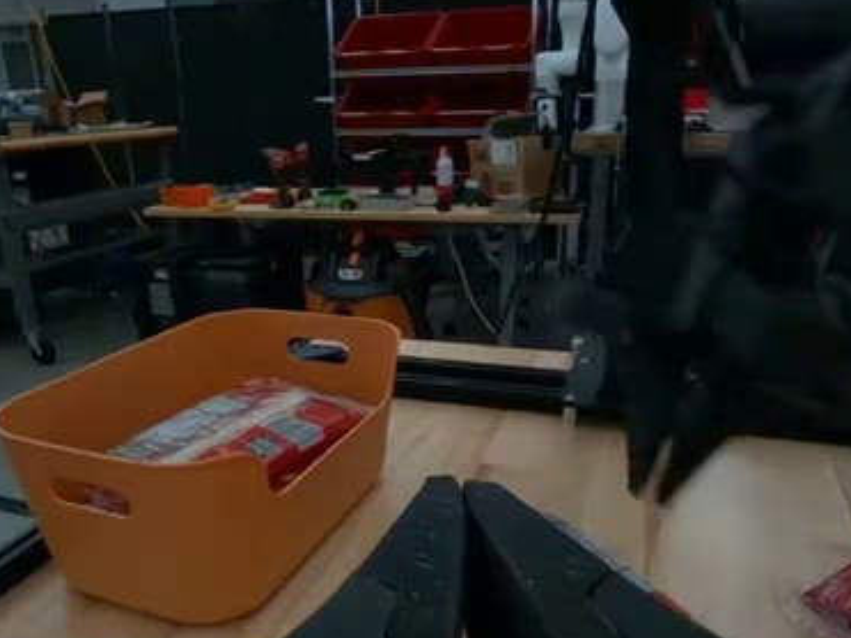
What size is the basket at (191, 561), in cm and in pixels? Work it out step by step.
Real size ≈ 27.6 cm
Edges: (47, 542), (391, 391)
Size in the image = √((391 - 47)² + (542 - 391)²) = 376 px
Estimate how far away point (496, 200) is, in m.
3.443
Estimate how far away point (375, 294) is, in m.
3.377
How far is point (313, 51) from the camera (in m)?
4.823
